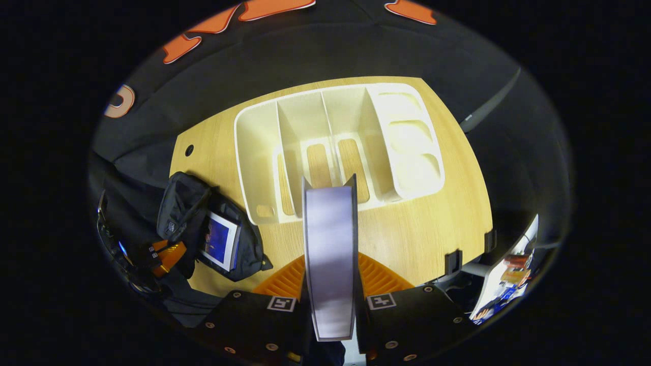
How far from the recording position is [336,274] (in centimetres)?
8.9

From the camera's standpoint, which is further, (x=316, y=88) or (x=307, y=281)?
(x=316, y=88)

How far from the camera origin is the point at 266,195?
351 mm

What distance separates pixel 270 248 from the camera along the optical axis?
378 millimetres

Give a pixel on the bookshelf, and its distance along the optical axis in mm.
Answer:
(407, 147), 234 mm

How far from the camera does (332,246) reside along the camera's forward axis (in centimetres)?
9.3

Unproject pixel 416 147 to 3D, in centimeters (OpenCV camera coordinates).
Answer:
(14.7, -7.4, 23.1)

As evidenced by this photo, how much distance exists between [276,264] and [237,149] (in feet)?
1.08

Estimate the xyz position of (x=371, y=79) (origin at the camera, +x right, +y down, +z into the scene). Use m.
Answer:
(0.161, -0.437, 0.445)

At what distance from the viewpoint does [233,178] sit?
1.390 feet

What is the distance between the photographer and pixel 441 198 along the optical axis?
0.35m

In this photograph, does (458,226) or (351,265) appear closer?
(351,265)

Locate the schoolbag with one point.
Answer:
[178,203]

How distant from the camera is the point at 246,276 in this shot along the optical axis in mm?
349

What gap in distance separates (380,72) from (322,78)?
21.0cm

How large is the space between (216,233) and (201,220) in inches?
2.35

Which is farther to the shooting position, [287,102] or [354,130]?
[354,130]

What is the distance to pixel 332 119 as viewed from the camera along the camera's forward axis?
326mm

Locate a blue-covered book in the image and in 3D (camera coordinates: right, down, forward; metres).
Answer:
(220,240), at (-0.282, 0.161, 0.346)

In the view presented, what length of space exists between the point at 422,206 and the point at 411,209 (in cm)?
3.1
